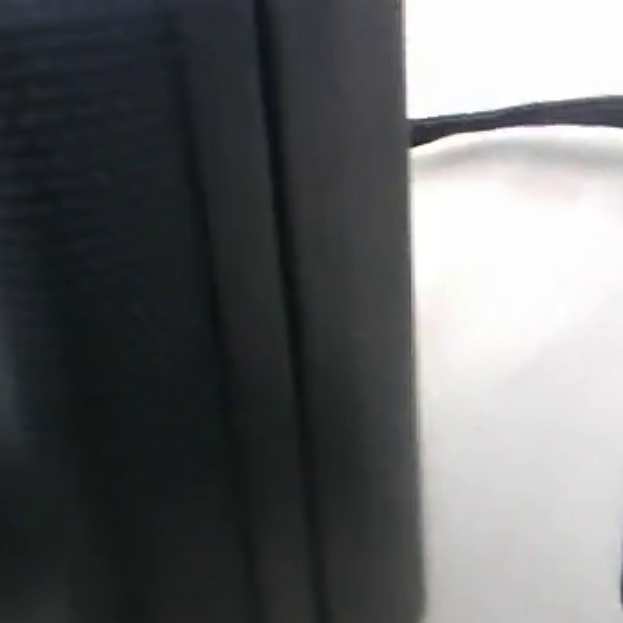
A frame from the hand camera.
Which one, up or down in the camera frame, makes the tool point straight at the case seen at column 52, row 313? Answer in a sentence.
Shift up.

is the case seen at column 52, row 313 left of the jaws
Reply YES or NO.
YES

